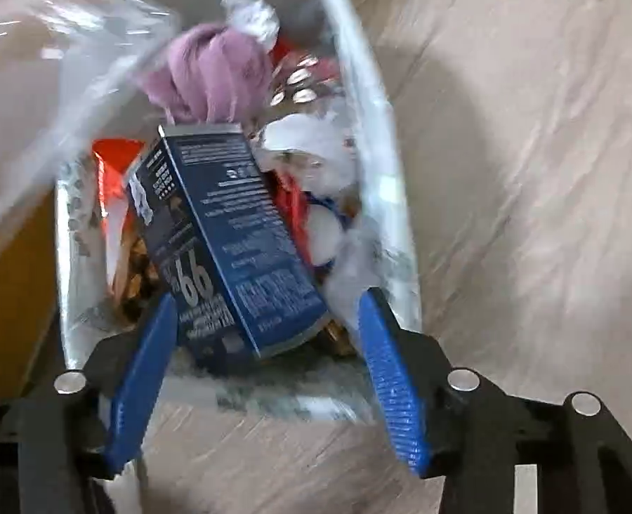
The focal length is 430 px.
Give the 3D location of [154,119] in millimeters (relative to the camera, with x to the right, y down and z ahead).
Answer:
(-132, -111, 325)

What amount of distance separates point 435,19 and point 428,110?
9.7 centimetres

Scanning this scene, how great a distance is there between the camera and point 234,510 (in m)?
0.44

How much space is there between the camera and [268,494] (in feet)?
1.40

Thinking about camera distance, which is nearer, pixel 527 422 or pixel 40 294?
pixel 527 422

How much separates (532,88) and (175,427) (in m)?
0.52

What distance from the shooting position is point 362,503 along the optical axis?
1.281 ft

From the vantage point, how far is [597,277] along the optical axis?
0.32 meters

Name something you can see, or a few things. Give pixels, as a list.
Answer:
- snack wrapper [114,180]
- bin liner [385,145]
- carton [230,244]
- cloth [213,75]

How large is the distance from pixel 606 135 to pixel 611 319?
15.9 centimetres

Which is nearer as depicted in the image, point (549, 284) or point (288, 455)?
point (549, 284)

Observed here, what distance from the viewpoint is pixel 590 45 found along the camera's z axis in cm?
31.0

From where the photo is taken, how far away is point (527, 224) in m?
0.34

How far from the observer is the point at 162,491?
47.7 centimetres

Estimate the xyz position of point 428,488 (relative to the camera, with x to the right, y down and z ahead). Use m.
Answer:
(0.112, 0.228, 0.368)

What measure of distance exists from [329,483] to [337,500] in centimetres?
2.2

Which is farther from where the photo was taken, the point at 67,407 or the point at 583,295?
the point at 583,295

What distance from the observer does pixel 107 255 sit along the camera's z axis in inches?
10.96
